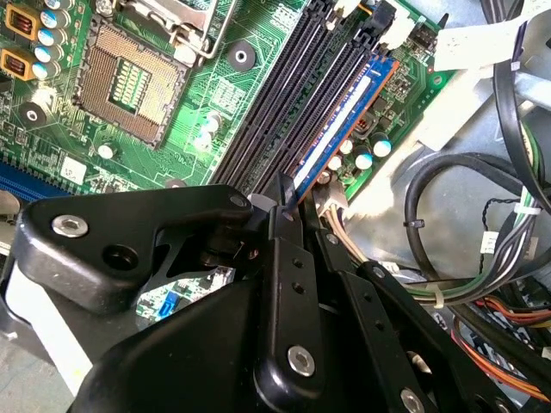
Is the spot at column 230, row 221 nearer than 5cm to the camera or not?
no
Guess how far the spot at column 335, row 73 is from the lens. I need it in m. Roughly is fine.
0.14m
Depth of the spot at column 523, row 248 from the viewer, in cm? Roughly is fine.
14cm
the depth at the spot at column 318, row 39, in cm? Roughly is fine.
14cm
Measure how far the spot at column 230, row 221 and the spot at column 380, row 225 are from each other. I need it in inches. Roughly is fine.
5in
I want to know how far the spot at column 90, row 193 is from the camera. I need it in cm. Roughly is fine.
19cm
